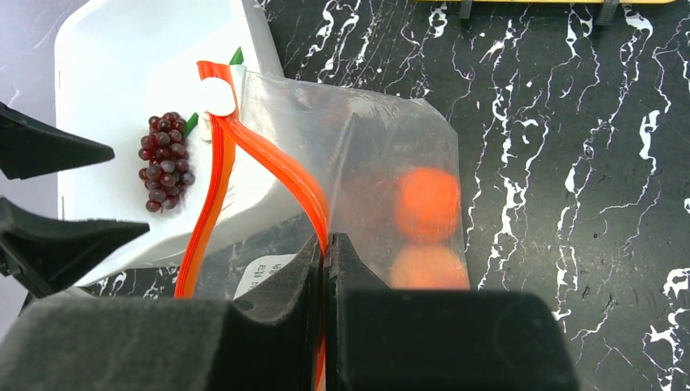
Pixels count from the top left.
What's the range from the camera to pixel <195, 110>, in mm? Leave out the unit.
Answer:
587
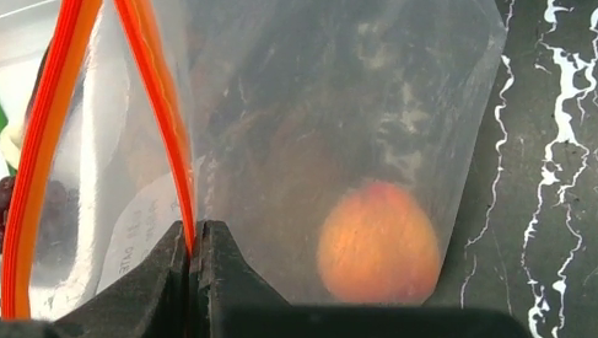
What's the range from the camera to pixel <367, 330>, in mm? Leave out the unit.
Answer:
35
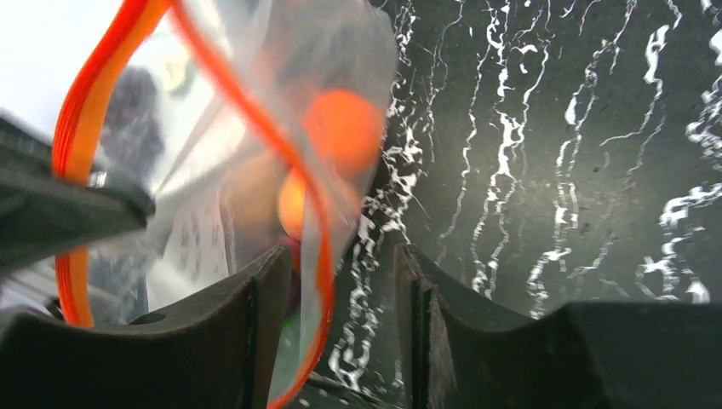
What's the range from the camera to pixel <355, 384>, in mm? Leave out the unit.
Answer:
411
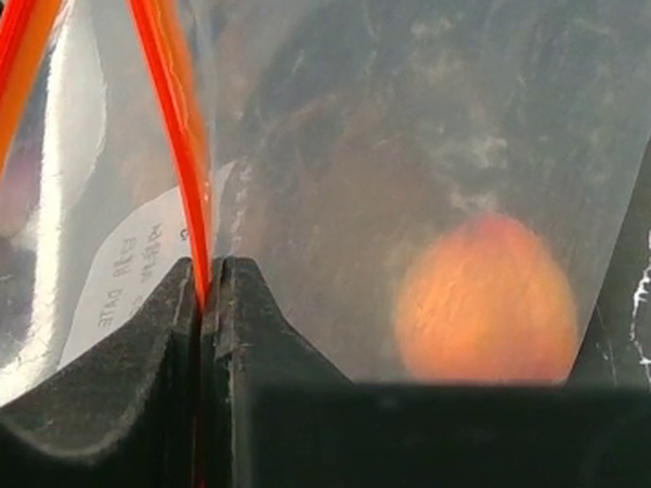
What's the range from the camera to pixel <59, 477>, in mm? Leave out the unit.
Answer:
45
